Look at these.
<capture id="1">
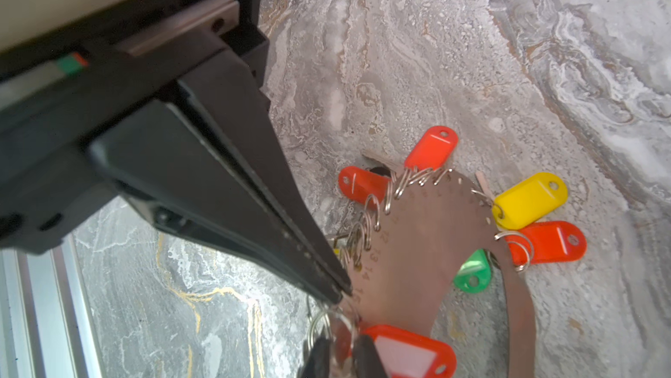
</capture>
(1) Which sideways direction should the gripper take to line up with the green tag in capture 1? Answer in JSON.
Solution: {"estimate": "right"}
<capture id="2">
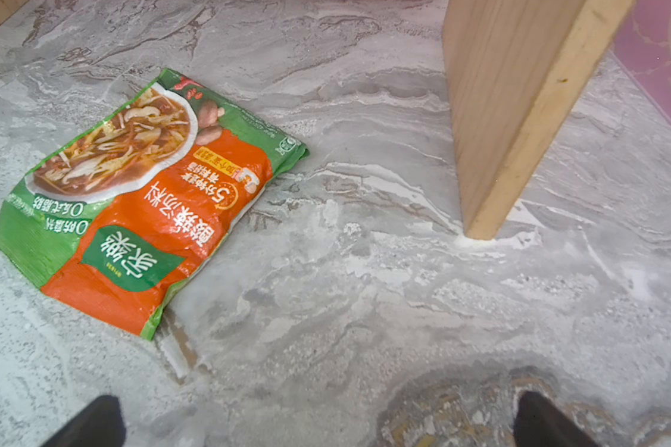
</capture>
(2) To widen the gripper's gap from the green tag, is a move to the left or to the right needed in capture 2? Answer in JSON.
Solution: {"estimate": "right"}
